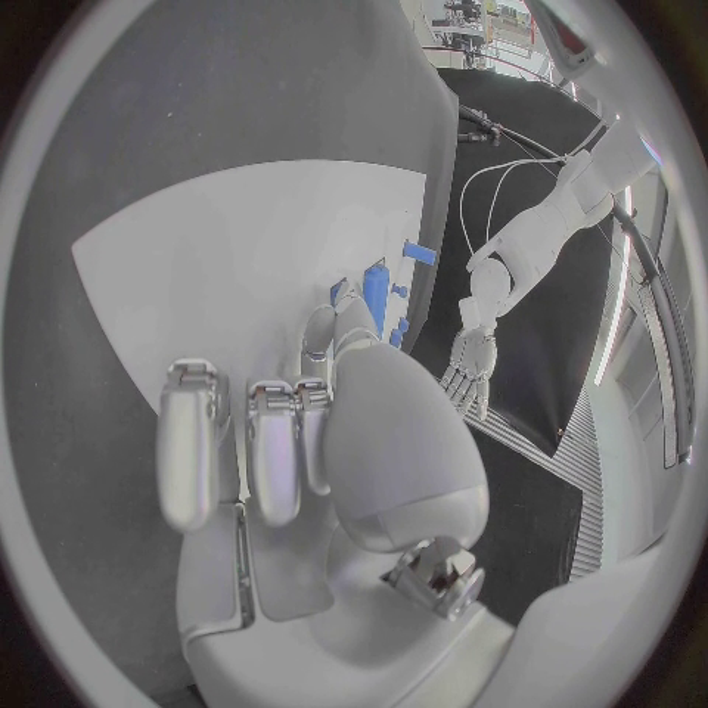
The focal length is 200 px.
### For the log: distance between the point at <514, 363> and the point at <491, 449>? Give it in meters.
Looks like 0.364 m.

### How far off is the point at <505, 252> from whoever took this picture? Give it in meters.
Its depth is about 0.293 m.

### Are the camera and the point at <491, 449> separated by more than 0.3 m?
Yes

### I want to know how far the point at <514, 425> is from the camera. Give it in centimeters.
85.6 cm, roughly.

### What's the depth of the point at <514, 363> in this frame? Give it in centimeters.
Looks like 76.3 cm.

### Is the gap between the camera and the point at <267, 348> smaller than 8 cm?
No

